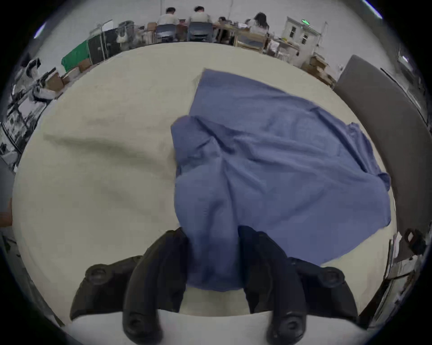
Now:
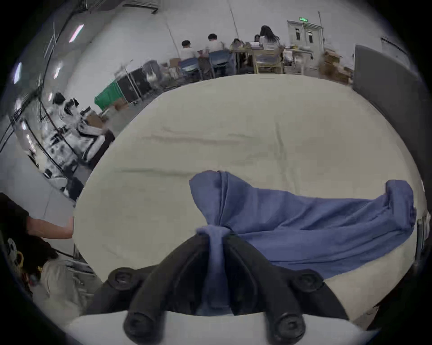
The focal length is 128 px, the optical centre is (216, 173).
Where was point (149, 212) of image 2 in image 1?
out of view
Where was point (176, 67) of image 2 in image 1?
[152, 32]
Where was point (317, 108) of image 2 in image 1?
[298, 86]
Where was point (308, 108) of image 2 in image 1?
[287, 82]
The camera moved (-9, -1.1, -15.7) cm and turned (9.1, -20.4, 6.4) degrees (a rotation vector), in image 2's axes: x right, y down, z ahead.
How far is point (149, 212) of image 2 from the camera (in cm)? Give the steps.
Match in image 1: out of view, so can't triangulate
Estimated depth ~ 30.2 cm
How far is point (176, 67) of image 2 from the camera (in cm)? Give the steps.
Match in image 1: (152, 32)
Lens distortion: too large to triangulate
Estimated depth ~ 292.4 cm
